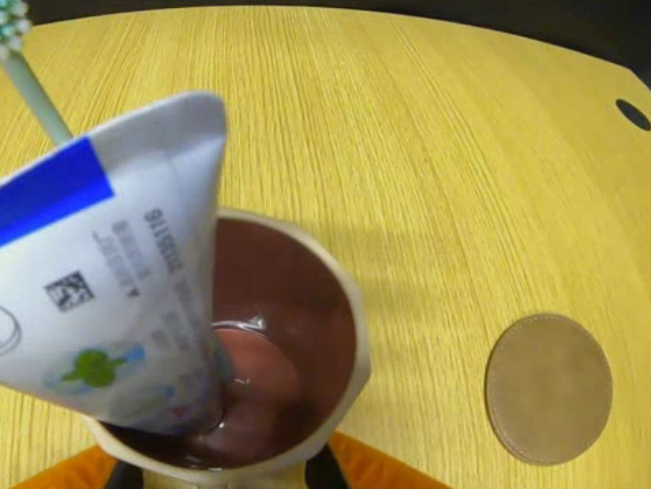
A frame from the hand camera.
[INFO] distance from camera to the desktop near (451, 144): 303 millimeters.
[INFO] est. distance the desktop near (451, 144) to the point at (408, 104): 51 millimeters.
[INFO] farther item, the point at (440, 238) vs the point at (307, 77): The point at (307, 77).
[INFO] lens-to-point at (576, 236) distance: 277 millimeters.
[INFO] depth at the point at (579, 105): 390 millimeters.
[INFO] direct distance the point at (307, 77)–the point at (576, 236): 243 millimeters.
